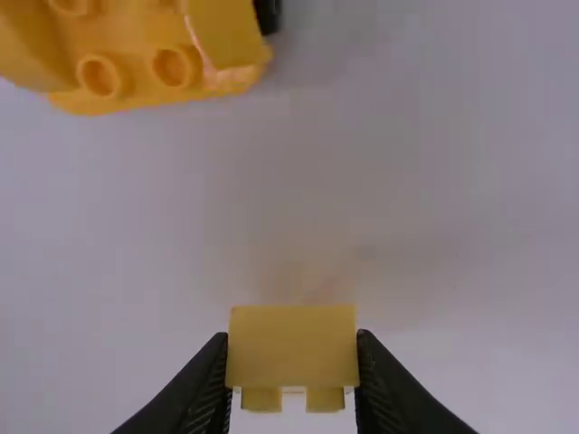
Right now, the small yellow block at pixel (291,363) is 0.008 m from the gripper tips.
